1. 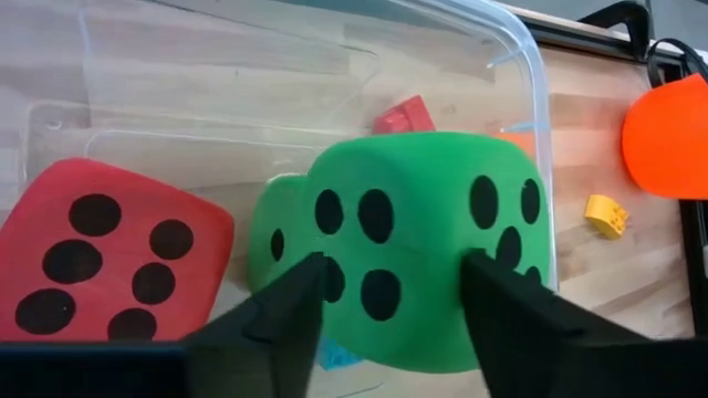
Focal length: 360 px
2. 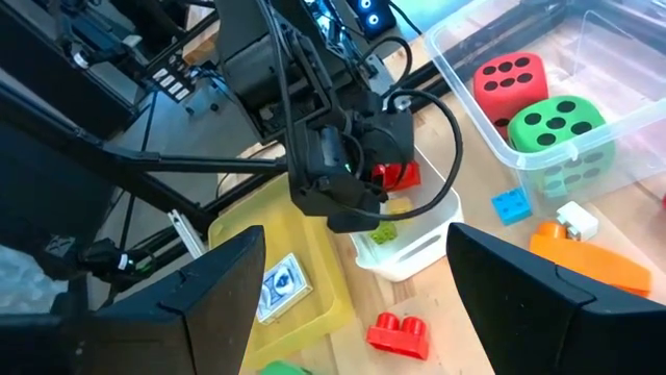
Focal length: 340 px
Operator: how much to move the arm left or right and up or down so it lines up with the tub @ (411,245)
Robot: 7.8 centimeters to the right, 13.8 centimeters down
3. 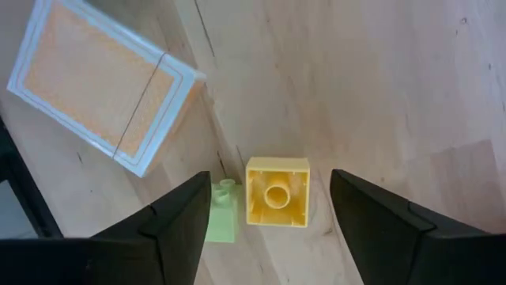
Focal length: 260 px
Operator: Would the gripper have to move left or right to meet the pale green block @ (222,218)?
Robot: Left
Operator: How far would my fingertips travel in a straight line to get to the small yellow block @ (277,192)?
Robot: About 2.4 centimeters
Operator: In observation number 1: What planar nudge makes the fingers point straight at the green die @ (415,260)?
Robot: 0.6 centimeters to the right, 0.6 centimeters up
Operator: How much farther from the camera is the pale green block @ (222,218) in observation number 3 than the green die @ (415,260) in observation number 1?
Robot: 3.1 centimeters
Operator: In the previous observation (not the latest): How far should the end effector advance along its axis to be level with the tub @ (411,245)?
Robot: About 23.2 centimeters
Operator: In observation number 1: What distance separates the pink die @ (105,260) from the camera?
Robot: About 14.3 centimeters
